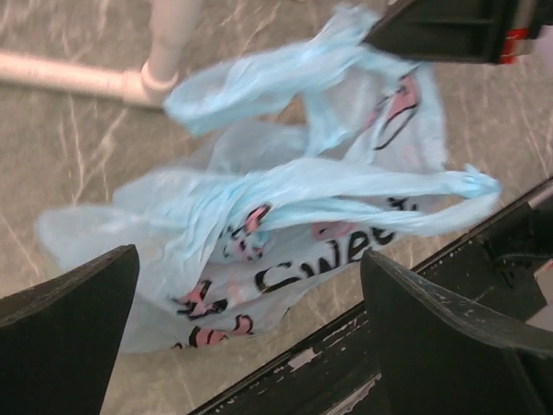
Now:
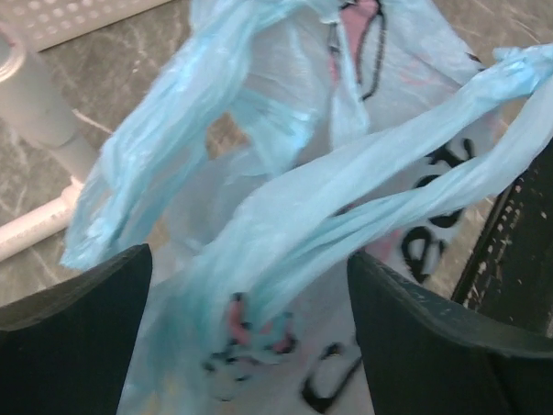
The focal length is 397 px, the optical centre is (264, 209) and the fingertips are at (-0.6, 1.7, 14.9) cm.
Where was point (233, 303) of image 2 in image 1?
[262, 208]
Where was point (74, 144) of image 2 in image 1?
[176, 50]
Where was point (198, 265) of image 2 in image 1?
[255, 177]
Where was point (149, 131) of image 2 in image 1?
[275, 71]
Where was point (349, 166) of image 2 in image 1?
[361, 176]
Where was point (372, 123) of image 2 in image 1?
[372, 163]
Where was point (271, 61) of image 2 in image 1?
[344, 87]
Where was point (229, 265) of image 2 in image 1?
[270, 188]
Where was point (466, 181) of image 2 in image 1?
[413, 220]
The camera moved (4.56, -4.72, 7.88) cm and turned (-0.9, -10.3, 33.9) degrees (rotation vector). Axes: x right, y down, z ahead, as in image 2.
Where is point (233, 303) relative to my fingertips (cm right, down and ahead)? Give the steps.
Same point in image 1: (262, 208)
Lens distortion: small
Without the rotation = (262, 208) rotated by (0.9, 10.3, -33.9) degrees = (328, 183)
Parallax in y = 183 - 303 = -120 px
Pixels from centre = 183 - 209 = -26 px
Depth = (focal length · move down - pixels from centre · move ahead) / parallax = (397 · (-4.72) - (-26) · 7.88) / (-120) = (-1873.84 - (-204.88)) / (-120) = -1668.96 / (-120) = 13.9 cm
Right of the camera = (x - centre x) · depth / focal length = (233 - 264) · 13.9 / 397 = -1.1 cm
Down from the camera = (y - centre y) · depth / focal length = (303 - 209) · 13.9 / 397 = 3.3 cm
From the fingertips = (right, down, depth) - fingertips = (-1.1, 3.3, 13.9) - (-0.6, 1.7, 14.9) = (-0.5, 1.6, -1.0) cm
Between the fingers? yes
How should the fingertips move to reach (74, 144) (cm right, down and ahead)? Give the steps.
Same point in image 1: (176, 50)
Lens distortion: small
Without the rotation = (176, 50) rotated by (0.9, 10.3, -33.9) degrees = (172, 103)
Parallax in x = 172 - 74 = 98 px
Pixels from centre = 172 - 264 = -92 px
Depth = (focal length · move right - pixels from centre · move ahead) / parallax = (397 · 4.56 - (-92) · 7.88) / 98 = (1810.32 - (-724.96)) / 98 = 2535.28 / 98 = 25.9 cm
Right of the camera = (x - centre x) · depth / focal length = (74 - 264) · 25.9 / 397 = -12.4 cm
Down from the camera = (y - centre y) · depth / focal length = (144 - 209) · 25.9 / 397 = -4.2 cm
From the fingertips = (right, down, depth) - fingertips = (-12.4, -4.2, 25.9) - (-0.6, 1.7, 14.9) = (-11.8, -5.9, 11.0) cm
Between the fingers? no
